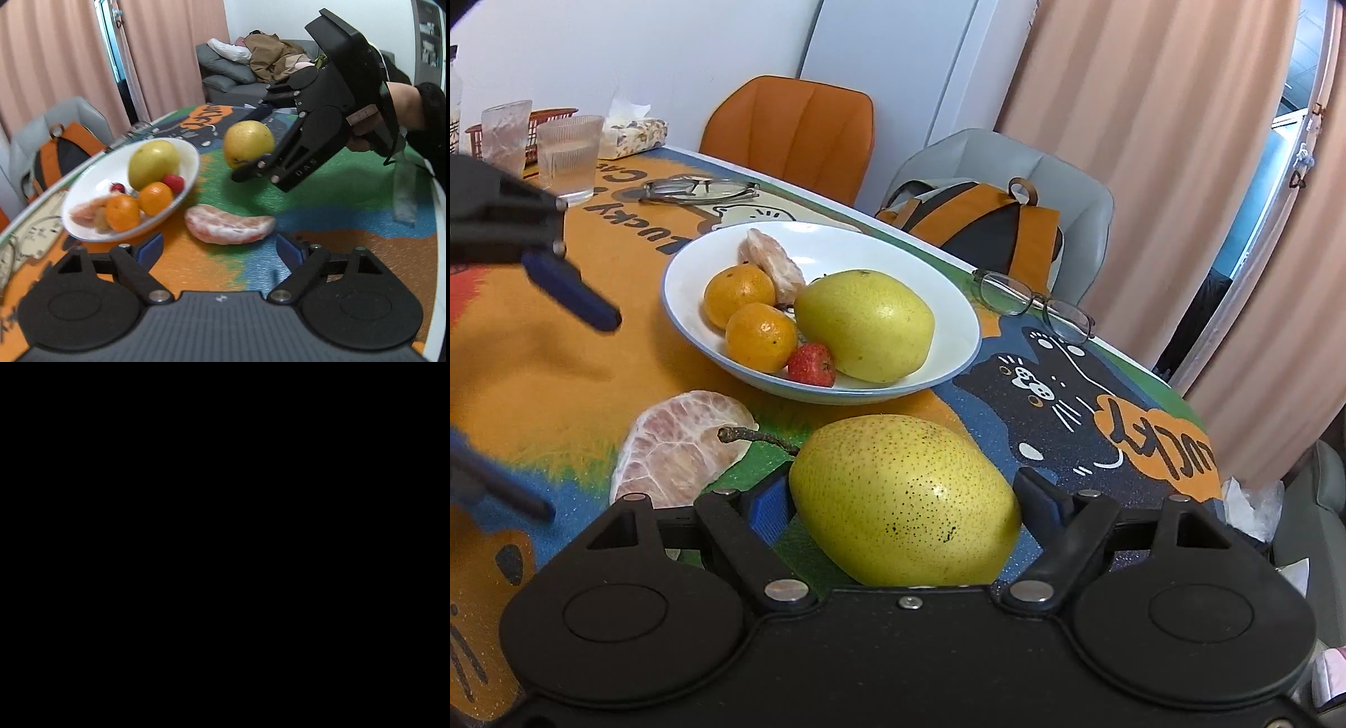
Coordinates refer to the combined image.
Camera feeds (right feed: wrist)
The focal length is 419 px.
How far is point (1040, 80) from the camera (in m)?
1.15
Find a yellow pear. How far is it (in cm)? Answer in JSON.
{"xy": [904, 499], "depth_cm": 10.6}
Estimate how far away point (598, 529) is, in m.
0.07
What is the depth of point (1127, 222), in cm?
123.8
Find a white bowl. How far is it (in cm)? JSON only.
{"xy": [954, 314], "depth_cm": 28.7}
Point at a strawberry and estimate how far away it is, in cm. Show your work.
Position in the image: (813, 364)
Opposite edges: (788, 360), (834, 367)
Span in the image = sqrt((834 - 788)^2 + (367 - 360)^2) = 47 px
Actual span: about 2.4 cm
Distance = focal length * actual span / span in the image = 419 * 2.4 / 47 = 21.4 cm
